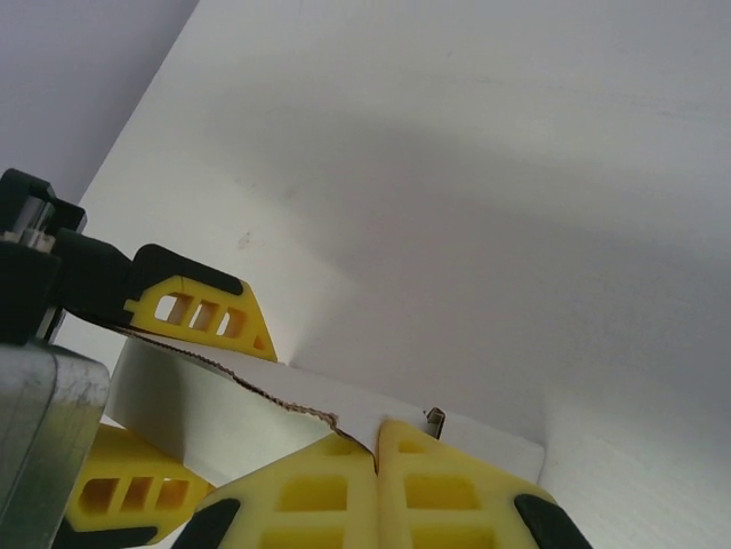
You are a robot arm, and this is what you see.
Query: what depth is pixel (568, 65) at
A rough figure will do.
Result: 23 cm
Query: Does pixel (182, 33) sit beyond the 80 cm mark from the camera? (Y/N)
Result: N
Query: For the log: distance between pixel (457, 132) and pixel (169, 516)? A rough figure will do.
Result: 23 cm
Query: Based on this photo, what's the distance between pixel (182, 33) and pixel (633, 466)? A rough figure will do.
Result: 64 cm
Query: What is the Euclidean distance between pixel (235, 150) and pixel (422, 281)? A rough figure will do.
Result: 24 cm
